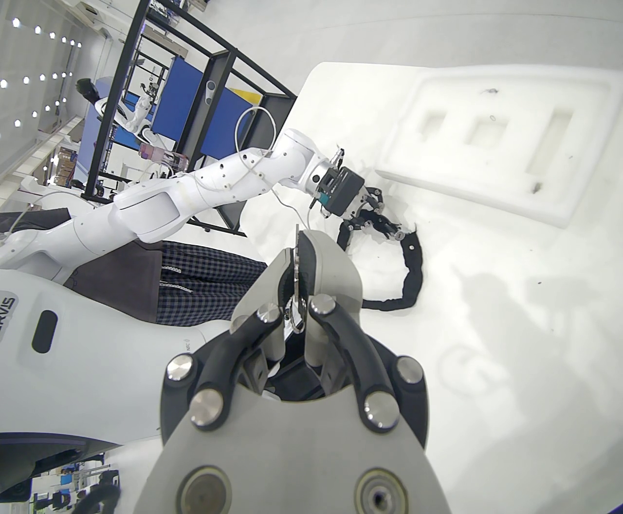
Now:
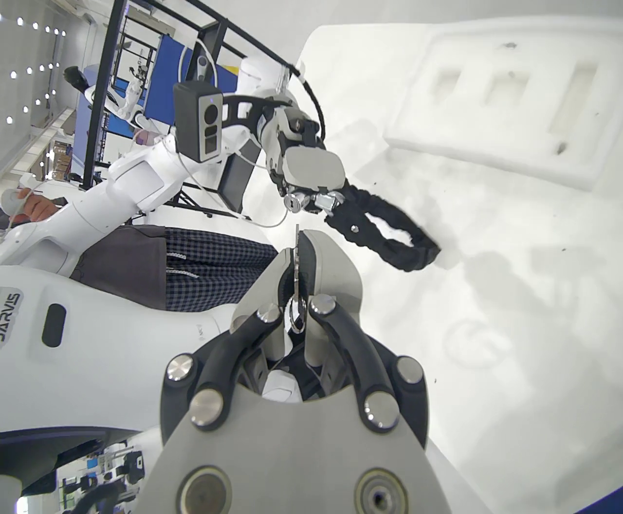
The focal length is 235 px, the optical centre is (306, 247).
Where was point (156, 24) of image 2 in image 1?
[170, 45]
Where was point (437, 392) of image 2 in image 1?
hidden
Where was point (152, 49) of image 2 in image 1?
[164, 68]
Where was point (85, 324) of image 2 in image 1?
[75, 333]
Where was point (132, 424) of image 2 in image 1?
[112, 436]
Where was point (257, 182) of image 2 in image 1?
[255, 203]
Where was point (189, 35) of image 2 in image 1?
[200, 59]
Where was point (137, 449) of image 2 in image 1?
[114, 467]
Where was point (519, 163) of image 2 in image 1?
[498, 200]
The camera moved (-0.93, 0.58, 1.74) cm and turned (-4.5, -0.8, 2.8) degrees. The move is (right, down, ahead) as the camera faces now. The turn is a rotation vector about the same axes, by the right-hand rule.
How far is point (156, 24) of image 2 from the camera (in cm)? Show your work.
In image 1: (170, 45)
Lens distortion: too large to triangulate
Depth ≈ 352.0 cm
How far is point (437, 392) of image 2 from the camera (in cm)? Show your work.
In image 1: hidden, so can't triangulate
Depth ≈ 37.2 cm
